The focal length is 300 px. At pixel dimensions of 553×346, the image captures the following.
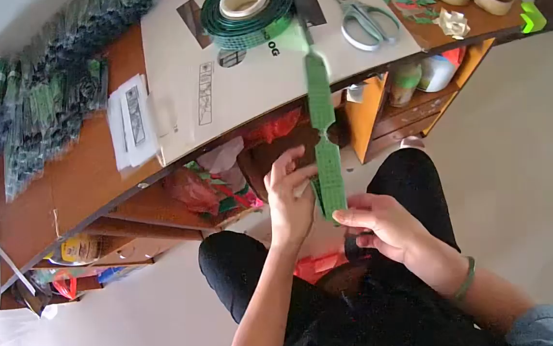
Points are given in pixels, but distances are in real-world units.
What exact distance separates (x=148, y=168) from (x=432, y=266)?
404 mm

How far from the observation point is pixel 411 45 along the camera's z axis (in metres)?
0.359

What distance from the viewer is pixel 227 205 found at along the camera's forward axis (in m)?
1.072

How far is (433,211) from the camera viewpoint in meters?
0.483

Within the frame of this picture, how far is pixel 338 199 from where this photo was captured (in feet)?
1.233

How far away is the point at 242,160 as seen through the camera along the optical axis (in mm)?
875

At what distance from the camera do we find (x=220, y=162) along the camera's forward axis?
0.850 metres

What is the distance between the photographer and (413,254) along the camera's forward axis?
0.310m

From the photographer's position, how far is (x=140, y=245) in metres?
0.908

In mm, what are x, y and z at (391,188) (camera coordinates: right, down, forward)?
(223, 29, 549)

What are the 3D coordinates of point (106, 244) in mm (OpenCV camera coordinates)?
(-518, 197, 767)

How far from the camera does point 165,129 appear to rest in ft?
1.366

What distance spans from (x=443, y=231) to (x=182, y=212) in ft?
2.535

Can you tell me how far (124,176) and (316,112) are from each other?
0.985ft

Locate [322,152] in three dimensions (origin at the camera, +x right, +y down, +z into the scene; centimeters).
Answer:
(5.8, -2.6, 37.6)
